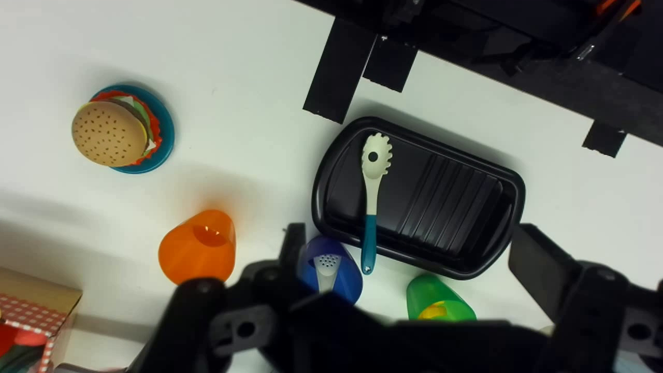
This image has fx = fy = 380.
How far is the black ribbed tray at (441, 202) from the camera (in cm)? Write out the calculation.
Real span ≈ 15.0 cm
Edge pixels: (393, 258), (439, 142)
Span in pixels = √((439 - 393)² + (258 - 142)²) = 125 px
Distance = focal length · real span / span in pixels = 380 · 15.0 / 125 = 45.6 cm
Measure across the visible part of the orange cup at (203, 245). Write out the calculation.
Real span ≈ 7.9 cm
Edge pixels: (158, 249), (236, 243)
Span in pixels = √((236 - 158)² + (249 - 243)²) = 78 px
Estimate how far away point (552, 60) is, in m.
0.441
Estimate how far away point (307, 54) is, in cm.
42.6
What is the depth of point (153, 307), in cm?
50.1
